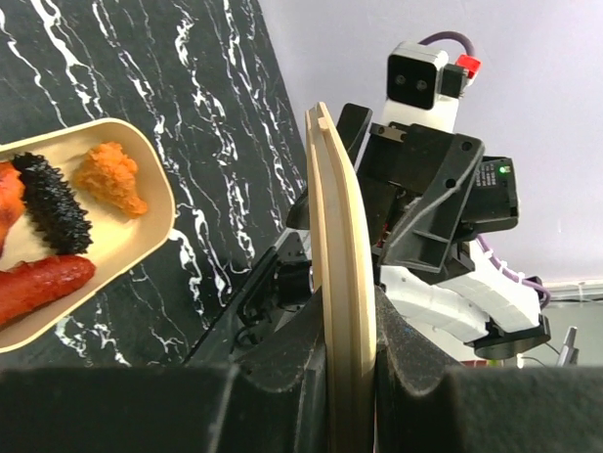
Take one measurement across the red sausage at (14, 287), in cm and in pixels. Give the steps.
Real span ≈ 2.6 cm
Opposite edges: (6, 271), (27, 312)
Span in the image = √((27 - 6)² + (312 - 271)²) = 46 px
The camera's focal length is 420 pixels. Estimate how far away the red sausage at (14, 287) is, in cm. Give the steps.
Depth = focal length × real span / span in the image = 420 × 2.6 / 46 = 23.7 cm
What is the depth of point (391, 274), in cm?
55.2
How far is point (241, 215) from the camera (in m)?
0.54
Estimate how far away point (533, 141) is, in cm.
70.4
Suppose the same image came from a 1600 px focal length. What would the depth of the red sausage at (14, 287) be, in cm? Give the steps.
Depth = focal length × real span / span in the image = 1600 × 2.6 / 46 = 90.4 cm
